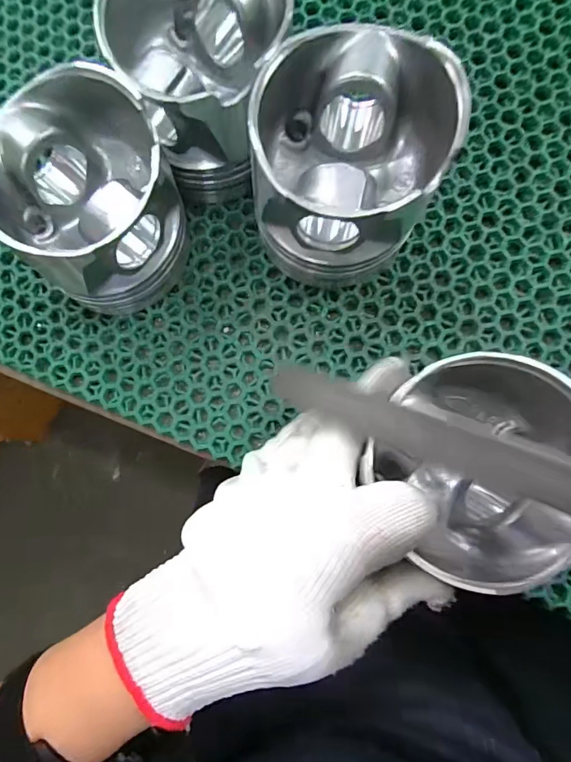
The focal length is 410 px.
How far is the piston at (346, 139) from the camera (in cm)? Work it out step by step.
Edge pixels: (354, 24), (354, 284)
Actual span ≈ 13.0 cm
Span in pixels = 284 - 24 = 260 px
Depth = focal length * actual span / span in pixels = 410 * 13.0 / 260 = 20.5 cm
